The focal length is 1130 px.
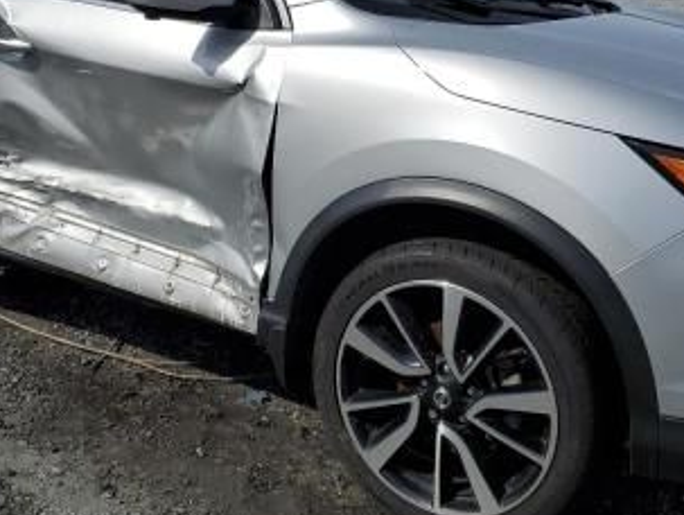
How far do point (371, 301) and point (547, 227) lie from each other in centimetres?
54

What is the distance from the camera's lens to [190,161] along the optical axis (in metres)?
3.22

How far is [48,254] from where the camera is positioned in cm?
359

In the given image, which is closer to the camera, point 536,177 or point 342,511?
point 536,177

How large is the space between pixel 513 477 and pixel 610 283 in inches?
24.5

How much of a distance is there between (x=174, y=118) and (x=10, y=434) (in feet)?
3.67

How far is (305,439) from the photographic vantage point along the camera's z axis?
3564 millimetres

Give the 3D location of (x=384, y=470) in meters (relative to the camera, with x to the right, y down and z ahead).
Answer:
(0.11, 0.56, 3.08)

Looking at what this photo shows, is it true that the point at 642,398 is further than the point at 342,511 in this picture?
No

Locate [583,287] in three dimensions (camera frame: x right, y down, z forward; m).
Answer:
(0.55, 0.07, 2.65)

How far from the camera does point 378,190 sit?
9.38ft

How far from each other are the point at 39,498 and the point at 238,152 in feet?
3.60

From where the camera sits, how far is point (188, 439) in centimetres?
352

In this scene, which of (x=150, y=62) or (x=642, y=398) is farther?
(x=150, y=62)

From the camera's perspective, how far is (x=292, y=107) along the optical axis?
298 centimetres

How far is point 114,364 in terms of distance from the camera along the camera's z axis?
3979 millimetres

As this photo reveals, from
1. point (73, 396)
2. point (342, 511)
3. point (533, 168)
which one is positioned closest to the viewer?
point (533, 168)

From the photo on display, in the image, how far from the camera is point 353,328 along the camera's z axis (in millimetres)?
3018

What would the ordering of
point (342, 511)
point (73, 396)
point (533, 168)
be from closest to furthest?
point (533, 168) < point (342, 511) < point (73, 396)

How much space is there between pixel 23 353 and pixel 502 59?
2.14m

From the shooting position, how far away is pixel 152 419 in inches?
143

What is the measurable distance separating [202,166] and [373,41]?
2.06 ft

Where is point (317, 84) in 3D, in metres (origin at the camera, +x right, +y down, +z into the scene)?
(-0.06, -0.45, 2.94)
